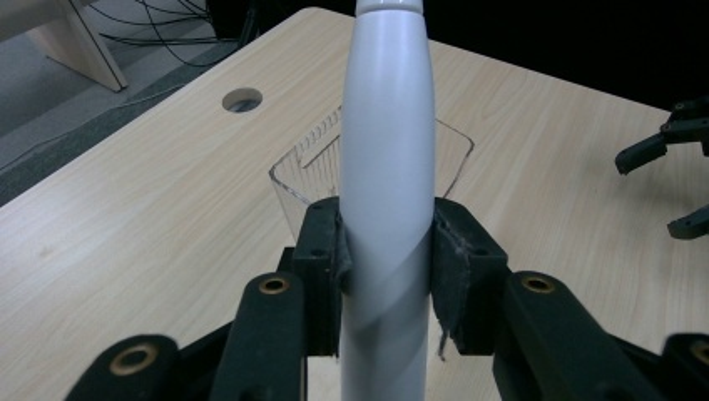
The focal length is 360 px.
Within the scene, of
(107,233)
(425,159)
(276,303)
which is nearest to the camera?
(276,303)

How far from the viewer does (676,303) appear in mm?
287

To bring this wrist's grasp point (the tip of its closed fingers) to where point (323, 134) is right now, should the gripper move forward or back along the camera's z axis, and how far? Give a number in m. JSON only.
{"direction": "forward", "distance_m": 0.133}

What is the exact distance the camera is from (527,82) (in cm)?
46.9

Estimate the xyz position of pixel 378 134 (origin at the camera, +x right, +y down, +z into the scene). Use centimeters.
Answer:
(0.5, -1.5, 8.3)

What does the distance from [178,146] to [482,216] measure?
326 mm

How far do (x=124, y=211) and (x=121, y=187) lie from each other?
3.3cm

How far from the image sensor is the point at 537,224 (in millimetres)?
334

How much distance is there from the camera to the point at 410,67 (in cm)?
8.2

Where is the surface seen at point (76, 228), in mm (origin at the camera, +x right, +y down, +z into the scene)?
(-255, 25, 329)

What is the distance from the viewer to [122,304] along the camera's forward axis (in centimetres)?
28.4

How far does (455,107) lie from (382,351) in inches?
15.49

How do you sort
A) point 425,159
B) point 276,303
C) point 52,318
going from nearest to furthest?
1. point 276,303
2. point 425,159
3. point 52,318

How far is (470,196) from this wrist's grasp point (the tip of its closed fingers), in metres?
0.262

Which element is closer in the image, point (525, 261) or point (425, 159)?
point (425, 159)

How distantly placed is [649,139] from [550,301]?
34.8 cm

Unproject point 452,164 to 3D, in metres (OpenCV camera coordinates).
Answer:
(0.071, -0.026, 0.262)

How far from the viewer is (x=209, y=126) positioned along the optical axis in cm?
41.5

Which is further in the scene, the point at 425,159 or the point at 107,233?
the point at 107,233

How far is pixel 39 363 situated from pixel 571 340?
0.342 m

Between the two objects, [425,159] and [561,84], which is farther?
[561,84]

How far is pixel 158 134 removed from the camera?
40.6cm

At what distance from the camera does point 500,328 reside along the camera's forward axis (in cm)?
7.2

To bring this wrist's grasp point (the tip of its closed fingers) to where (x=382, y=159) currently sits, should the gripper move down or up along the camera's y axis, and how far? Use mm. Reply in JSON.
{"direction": "up", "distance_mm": 17}

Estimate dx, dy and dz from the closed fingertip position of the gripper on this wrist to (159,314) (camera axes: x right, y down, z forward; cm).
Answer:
(-16.1, 8.1, 16.6)

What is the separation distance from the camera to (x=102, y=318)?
27.8 cm

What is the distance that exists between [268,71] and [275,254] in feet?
0.928
